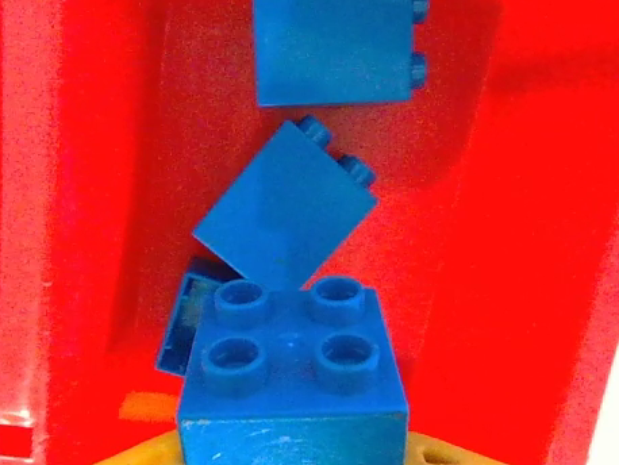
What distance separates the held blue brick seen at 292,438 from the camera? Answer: 2.7 in
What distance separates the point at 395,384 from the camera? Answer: 2.9 in
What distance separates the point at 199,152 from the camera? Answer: 6.4 in
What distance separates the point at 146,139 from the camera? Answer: 6.1 in
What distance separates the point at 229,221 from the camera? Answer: 5.3 in
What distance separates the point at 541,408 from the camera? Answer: 4.5 in
